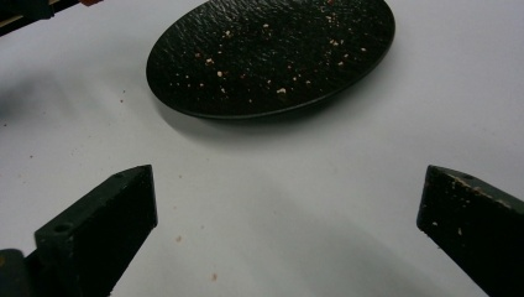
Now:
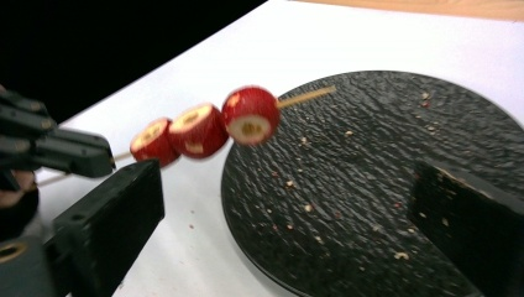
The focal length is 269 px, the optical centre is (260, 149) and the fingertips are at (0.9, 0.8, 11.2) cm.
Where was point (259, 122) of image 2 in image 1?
out of view
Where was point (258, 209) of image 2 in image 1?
[178, 76]
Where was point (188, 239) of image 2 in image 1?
[117, 109]
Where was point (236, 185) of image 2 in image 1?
[161, 60]
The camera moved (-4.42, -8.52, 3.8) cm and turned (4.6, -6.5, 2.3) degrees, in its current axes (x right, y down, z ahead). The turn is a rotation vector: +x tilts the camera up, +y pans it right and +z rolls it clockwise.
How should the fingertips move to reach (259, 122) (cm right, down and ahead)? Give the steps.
Same point in image 1: out of view, so can't triangulate
Estimated depth ≈ 13.6 cm
Right of the camera = (x - centre x) * depth / focal length = (259 - 260) * 13.6 / 269 = -0.1 cm
Down from the camera = (y - centre y) * depth / focal length = (122 - 149) * 13.6 / 269 = -1.4 cm
From the fingertips = (right, down, depth) - fingertips = (-0.1, -1.4, 13.6) - (0.9, 0.8, 11.2) = (-1.0, -2.2, 2.4) cm
Would closing now pinch that exact spot? no
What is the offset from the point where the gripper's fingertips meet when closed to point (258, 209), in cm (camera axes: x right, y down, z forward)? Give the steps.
Same point in image 1: (178, 76)
Lens distortion: small
Without the rotation = (178, 76) rotated by (-4.6, 6.5, -2.3) degrees = (209, 103)
Parallax in y = 103 - 209 = -106 px
Pixels from centre = 103 - 149 = -46 px
Depth = (focal length * move down - pixels from centre * move ahead) / parallax = (269 * (-8.52) - (-46) * 3.8) / (-106) = (-2291.88 - (-174.8)) / (-106) = -2117.08 / (-106) = 20.0 cm
Right of the camera = (x - centre x) * depth / focal length = (258 - 260) * 20.0 / 269 = -0.1 cm
Down from the camera = (y - centre y) * depth / focal length = (209 - 149) * 20.0 / 269 = 4.5 cm
From the fingertips = (right, down, depth) - fingertips = (-0.1, 4.5, 20.0) - (0.9, 0.8, 11.2) = (-1.0, 3.7, 8.8) cm
Would closing now pinch that exact spot? no
